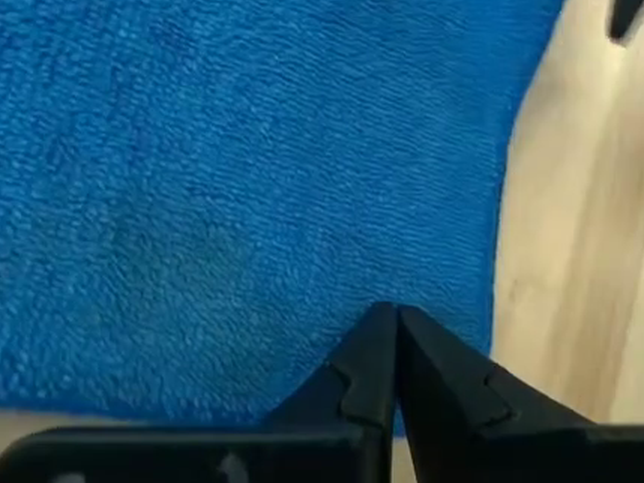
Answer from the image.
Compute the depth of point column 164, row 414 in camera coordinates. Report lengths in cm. 8.7 centimetres
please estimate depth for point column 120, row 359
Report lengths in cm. 8.4 centimetres
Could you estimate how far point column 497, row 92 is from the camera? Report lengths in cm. 12.8 centimetres
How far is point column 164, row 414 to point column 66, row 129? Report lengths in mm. 51 millimetres
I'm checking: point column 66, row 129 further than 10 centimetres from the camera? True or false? false
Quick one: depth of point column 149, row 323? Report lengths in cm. 8.7 centimetres
